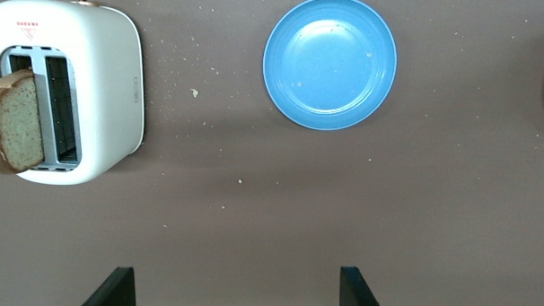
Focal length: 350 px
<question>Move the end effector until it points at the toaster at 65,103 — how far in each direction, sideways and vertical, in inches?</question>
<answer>Left 9.3 inches and up 3.4 inches</answer>
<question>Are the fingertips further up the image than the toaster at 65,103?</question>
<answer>No</answer>
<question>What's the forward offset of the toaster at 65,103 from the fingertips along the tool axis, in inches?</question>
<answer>11.0 inches</answer>
